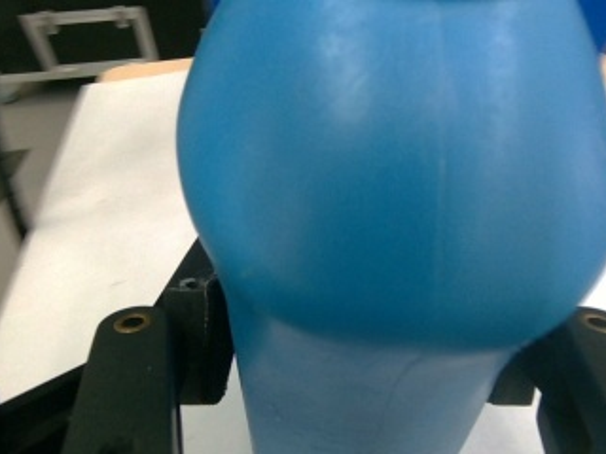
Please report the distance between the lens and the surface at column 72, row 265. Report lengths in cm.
24.3
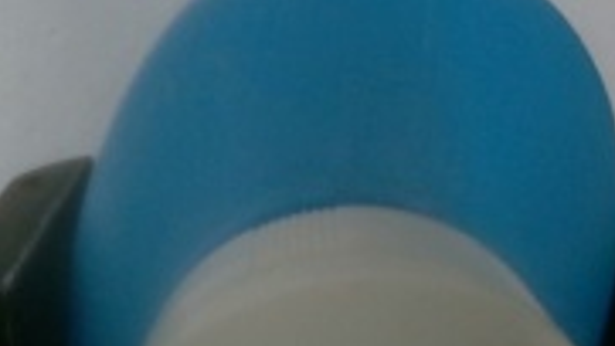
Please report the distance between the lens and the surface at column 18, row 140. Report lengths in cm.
23.0
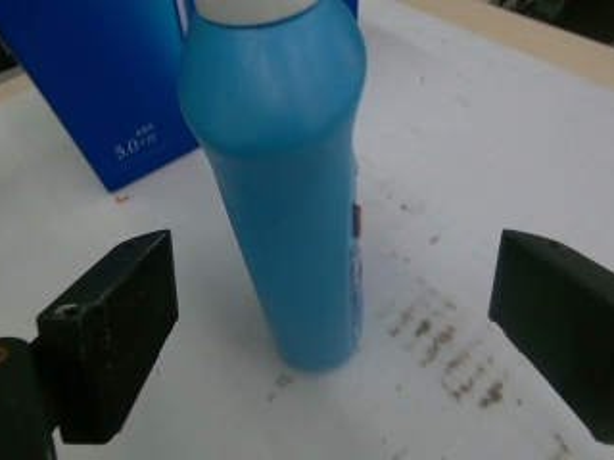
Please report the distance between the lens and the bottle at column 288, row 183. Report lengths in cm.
10.9
